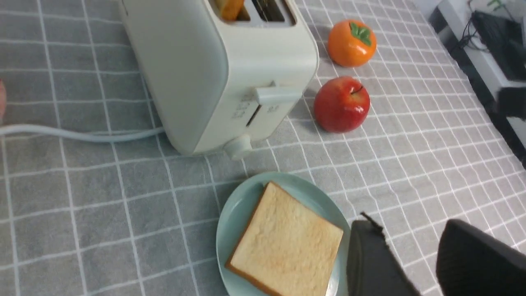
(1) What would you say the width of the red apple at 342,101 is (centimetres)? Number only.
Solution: 8.1
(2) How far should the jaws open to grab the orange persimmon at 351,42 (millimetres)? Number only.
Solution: 85
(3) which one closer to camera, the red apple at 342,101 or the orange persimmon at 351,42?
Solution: red apple
